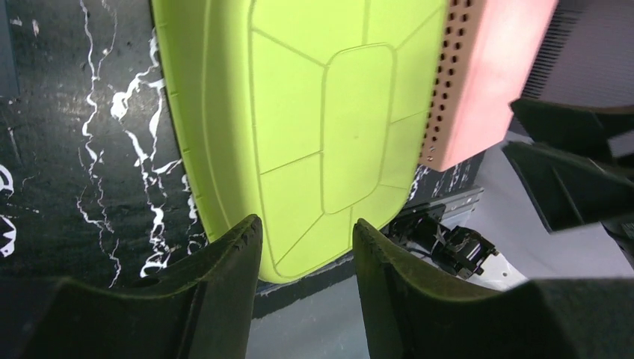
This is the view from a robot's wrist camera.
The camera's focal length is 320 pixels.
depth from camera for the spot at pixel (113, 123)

244 mm

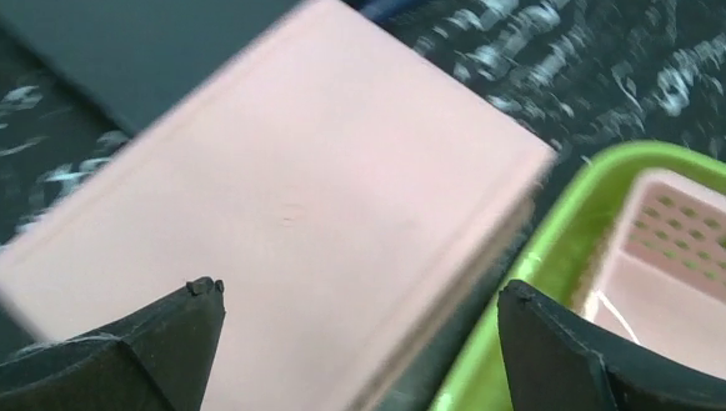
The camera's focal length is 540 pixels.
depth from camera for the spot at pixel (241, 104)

330 mm

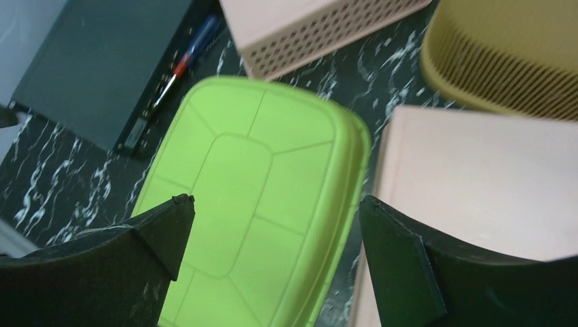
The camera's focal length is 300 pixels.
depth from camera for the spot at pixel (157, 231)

108 mm

